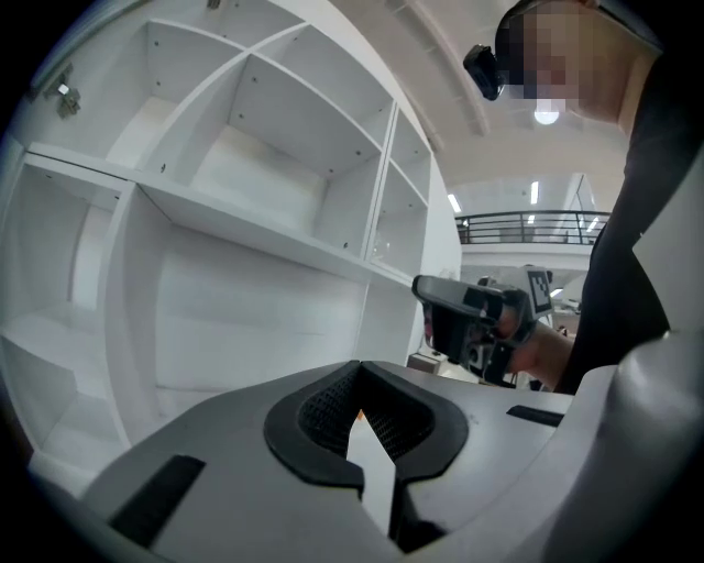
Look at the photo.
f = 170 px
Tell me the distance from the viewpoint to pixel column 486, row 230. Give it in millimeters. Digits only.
3095
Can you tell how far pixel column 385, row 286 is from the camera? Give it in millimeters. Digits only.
626
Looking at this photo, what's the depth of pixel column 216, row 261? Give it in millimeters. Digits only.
351
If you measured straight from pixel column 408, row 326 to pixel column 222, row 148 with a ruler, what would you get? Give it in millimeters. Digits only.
788
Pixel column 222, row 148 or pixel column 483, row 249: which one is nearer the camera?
pixel column 222, row 148
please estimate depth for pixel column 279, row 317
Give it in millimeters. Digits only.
480
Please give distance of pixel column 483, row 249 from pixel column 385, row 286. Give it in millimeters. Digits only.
3447
